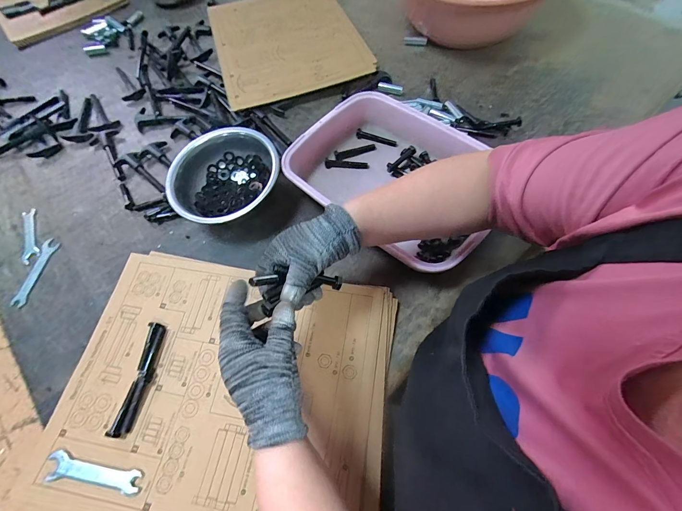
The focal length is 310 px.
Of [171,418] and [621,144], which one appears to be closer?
[621,144]

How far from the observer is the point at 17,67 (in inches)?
30.30

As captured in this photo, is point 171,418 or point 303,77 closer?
point 171,418

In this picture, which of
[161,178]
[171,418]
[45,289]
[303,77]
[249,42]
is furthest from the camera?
[249,42]

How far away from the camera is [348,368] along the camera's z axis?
0.382m

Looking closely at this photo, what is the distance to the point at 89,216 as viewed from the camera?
0.536 m

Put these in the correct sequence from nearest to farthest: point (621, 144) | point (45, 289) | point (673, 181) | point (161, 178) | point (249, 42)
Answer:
point (673, 181), point (621, 144), point (45, 289), point (161, 178), point (249, 42)

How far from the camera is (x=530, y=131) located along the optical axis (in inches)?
22.74

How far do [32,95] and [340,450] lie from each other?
0.988 m

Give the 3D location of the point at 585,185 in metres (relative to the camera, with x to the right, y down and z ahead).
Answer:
(0.187, -0.053, 0.235)

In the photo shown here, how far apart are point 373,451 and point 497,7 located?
0.748 m

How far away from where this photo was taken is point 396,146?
0.560 m

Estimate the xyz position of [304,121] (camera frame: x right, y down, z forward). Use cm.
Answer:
(-7.2, -26.6, 60.8)

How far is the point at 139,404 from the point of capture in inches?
14.66

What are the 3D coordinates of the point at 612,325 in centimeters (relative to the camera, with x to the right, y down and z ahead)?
(15.1, 3.9, 17.1)

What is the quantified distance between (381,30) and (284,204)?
1.766ft

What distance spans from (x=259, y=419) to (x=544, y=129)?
676 millimetres

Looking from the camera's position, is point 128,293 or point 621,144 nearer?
point 621,144

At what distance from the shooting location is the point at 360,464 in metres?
0.343

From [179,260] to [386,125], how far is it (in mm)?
412

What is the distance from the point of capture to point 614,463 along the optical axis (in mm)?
139

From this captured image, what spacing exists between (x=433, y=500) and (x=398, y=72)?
72.0 cm

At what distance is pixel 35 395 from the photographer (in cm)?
40.1
